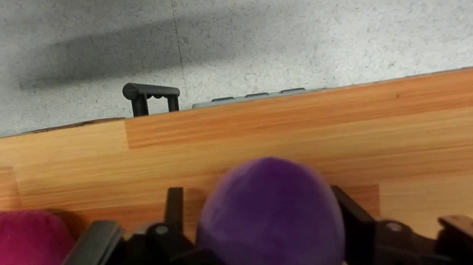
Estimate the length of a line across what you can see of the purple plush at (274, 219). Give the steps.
Physical size: about 5.6 cm
Edge pixels: (200, 223), (341, 217)
Size in the image = sqrt((341 - 200)^2 + (223 - 217)^2) = 141 px
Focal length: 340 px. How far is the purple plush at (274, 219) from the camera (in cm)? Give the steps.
Distance from the camera = focal length * physical size / size in the image = 340 * 5.6 / 141 = 13.5 cm
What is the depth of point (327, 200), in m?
0.138
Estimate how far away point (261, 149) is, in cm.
17.2
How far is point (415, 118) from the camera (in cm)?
15.8
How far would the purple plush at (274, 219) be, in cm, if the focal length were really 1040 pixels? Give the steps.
Distance from the camera = focal length * physical size / size in the image = 1040 * 5.6 / 141 = 41.3 cm
